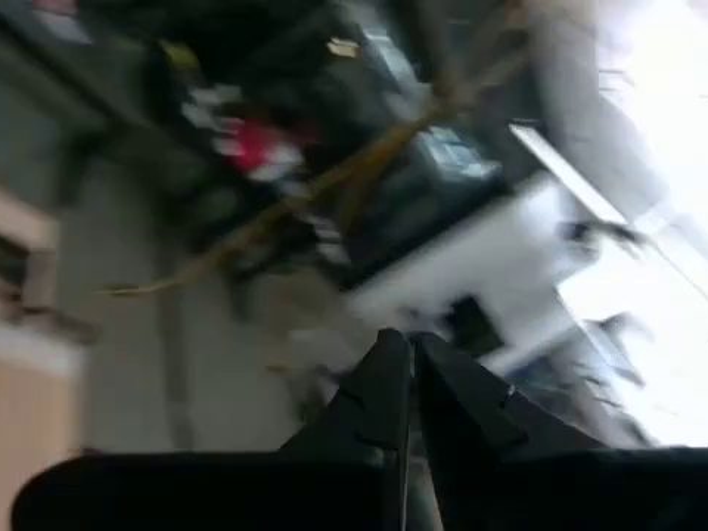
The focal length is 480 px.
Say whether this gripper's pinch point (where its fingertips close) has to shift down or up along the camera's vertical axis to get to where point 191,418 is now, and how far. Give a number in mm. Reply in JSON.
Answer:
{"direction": "down", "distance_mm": 718}

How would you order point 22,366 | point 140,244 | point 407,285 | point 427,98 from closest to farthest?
point 22,366 < point 140,244 < point 427,98 < point 407,285

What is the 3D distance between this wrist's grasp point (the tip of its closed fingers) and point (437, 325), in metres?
3.527

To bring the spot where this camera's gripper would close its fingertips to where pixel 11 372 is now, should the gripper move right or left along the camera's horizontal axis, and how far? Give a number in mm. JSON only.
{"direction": "left", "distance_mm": 371}

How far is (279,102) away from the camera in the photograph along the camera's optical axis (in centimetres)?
359.1

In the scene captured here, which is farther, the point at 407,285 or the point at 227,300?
the point at 407,285

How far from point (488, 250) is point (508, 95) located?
1.263m

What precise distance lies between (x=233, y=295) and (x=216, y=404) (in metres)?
1.022

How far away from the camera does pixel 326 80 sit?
11.793 ft

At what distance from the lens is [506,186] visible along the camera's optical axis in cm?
397.9

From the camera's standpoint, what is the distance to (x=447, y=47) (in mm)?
3606

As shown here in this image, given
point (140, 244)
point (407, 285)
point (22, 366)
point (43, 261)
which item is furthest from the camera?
point (407, 285)

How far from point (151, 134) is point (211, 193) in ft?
1.987

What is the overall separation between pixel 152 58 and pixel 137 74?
14.4 cm

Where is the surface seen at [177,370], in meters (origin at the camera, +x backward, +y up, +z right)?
(-2.445, -0.535, -0.891)

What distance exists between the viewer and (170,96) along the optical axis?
3200mm

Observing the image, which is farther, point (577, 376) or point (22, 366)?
point (577, 376)

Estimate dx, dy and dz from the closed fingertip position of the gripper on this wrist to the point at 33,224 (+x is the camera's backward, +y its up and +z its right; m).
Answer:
(-0.750, 0.091, -0.583)

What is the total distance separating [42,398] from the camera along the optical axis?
20.42 inches

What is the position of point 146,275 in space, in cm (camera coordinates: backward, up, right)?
(-266.1, -5.3, -113.8)

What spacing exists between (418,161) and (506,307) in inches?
57.19

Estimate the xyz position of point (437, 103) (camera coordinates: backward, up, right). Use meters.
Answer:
(-3.723, 1.271, 0.660)

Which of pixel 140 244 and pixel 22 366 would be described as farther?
pixel 140 244

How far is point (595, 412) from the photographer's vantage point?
11.825 ft

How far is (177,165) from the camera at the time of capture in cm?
343.5

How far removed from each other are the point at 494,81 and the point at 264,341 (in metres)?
2.665

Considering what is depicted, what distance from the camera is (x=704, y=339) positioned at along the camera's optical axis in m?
3.180
